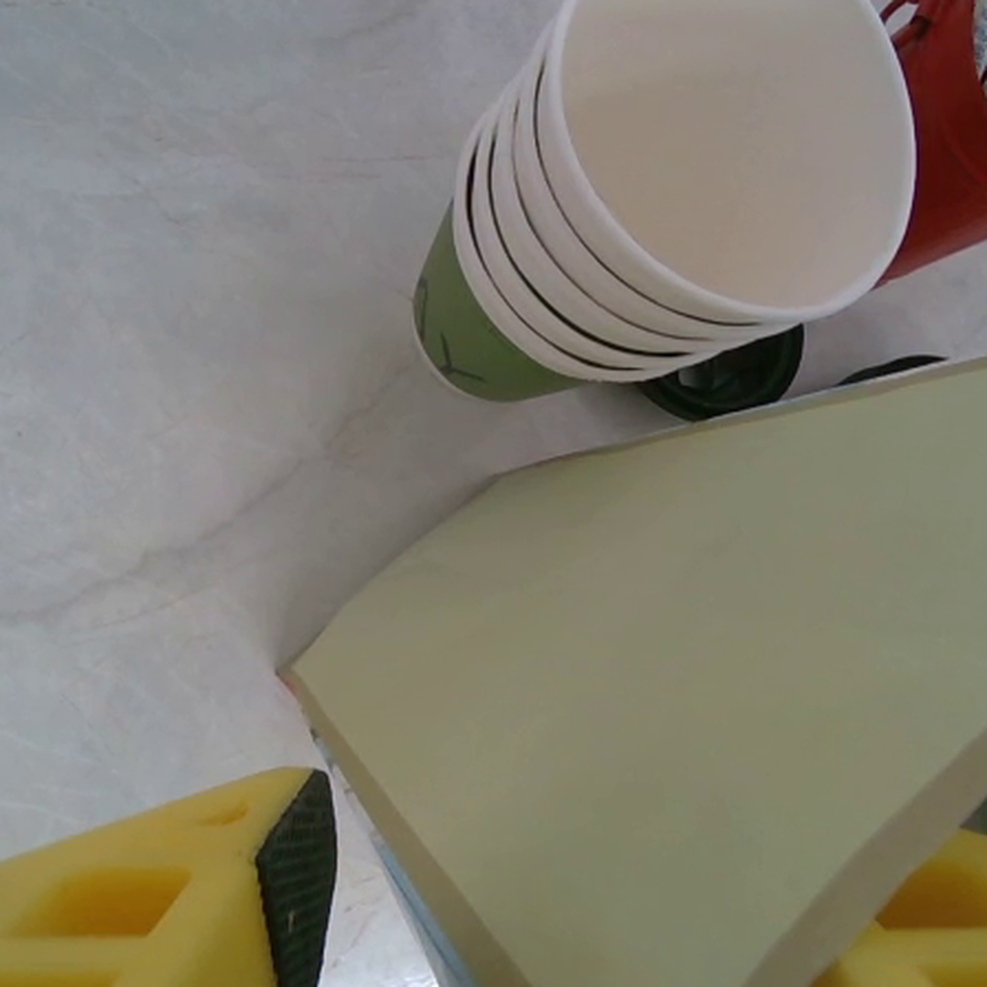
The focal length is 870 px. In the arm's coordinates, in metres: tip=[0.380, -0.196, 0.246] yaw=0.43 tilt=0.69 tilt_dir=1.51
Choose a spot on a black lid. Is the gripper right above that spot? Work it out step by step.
Black lid: at (728, 375)
Spot straight below the gripper: (512, 812)
Gap right in the image ≈ 0.179 m
Gap up in the image ≈ 0.117 m
Image right, in the arm's axes = (cos(yaw), sin(yaw)) = (cos(0.43), sin(0.43)) = (0.909, 0.417)
Image up, in the arm's axes = (-sin(yaw), cos(yaw)) = (-0.417, 0.909)
Move = gap right × image right + gap up × image up = 0.179 × (0.909, 0.417) + 0.117 × (-0.417, 0.909) = (0.114, 0.181) m
Goal = tip + move = (0.380, -0.196) + (0.114, 0.181) = (0.494, -0.015) m
Length of the move = √(0.114² + 0.181²) = 0.214 m
Lined up (within 0.02 m)? 0.214 ≥ 0.02, so no
